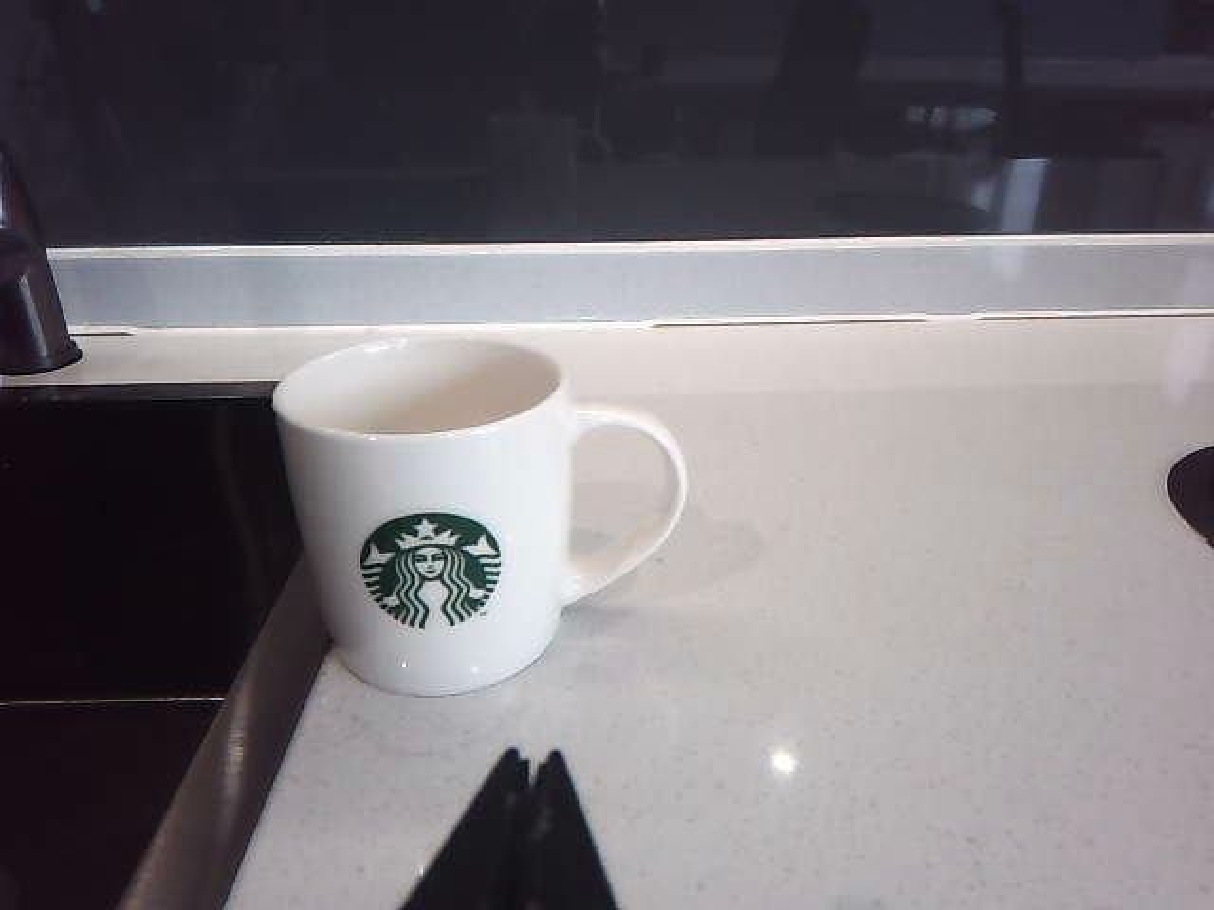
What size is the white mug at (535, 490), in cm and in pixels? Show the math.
Actual size ≈ 11.9 cm
Endpoints: (303, 541), (681, 459)
Size in pixels = √((681 - 303)² + (541 - 459)²) = 387 px
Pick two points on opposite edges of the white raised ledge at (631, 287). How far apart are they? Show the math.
Actual size ≈ 5.2 cm
Endpoints: (631, 244), (632, 322)
Size in pixels = √((632 - 631)² + (322 - 244)²) = 78 px
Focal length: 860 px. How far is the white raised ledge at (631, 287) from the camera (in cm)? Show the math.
Depth = focal length · actual size / size in pixels = 860 · 5.2 / 78 = 57.3 cm
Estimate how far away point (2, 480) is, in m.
0.403
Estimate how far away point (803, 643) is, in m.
0.290
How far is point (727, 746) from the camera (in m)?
0.249
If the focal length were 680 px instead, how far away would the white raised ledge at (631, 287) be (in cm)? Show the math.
Depth = focal length · actual size / size in pixels = 680 · 5.2 / 78 = 45.3 cm
